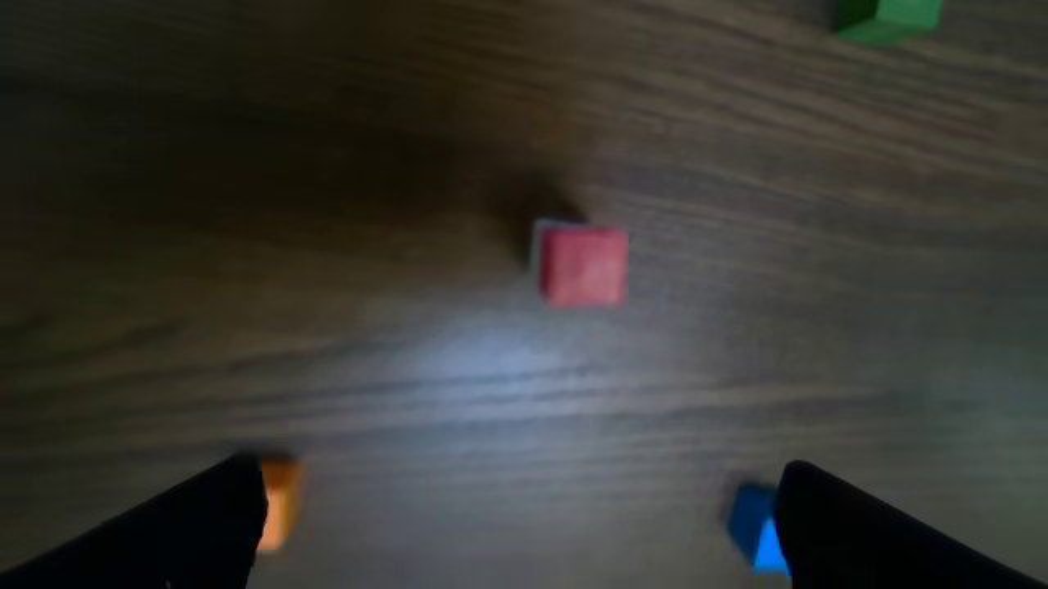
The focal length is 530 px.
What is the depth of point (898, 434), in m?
0.271
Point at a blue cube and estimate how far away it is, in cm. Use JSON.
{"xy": [754, 527], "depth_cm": 24.9}
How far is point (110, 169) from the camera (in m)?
0.205
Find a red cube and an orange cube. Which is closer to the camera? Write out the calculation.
Red cube: at (583, 267), depth ~ 17.6 cm
Orange cube: at (280, 501), depth ~ 21.7 cm
Comparison: 17.6 < 21.7
Answer: red cube
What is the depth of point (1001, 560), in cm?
29.5
